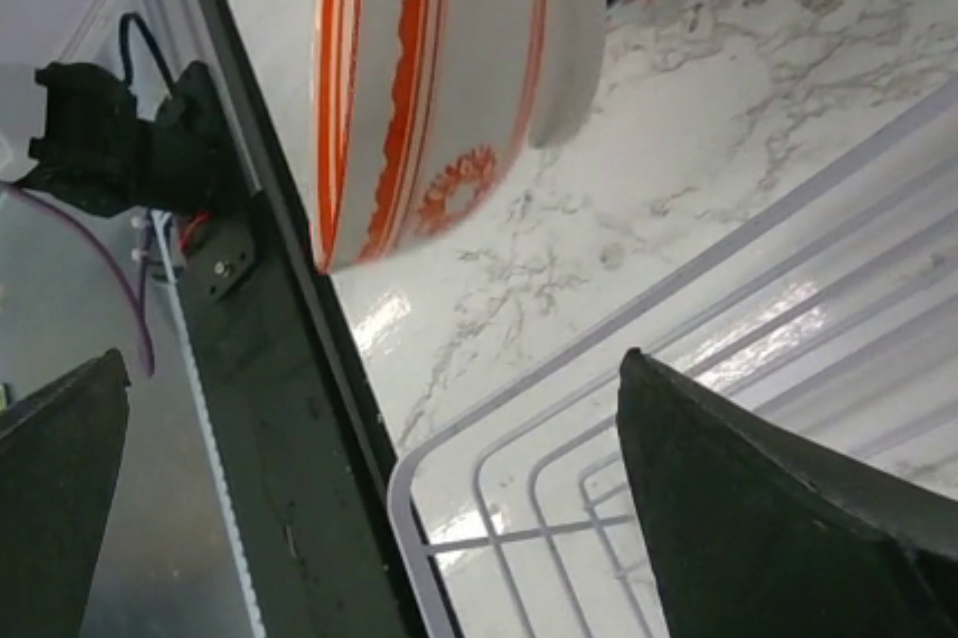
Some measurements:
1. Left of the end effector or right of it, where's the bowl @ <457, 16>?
right
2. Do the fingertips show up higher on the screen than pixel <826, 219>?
no
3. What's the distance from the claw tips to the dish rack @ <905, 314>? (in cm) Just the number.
25.0
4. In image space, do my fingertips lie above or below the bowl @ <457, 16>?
below
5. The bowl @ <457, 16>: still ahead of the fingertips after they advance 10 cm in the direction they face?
no
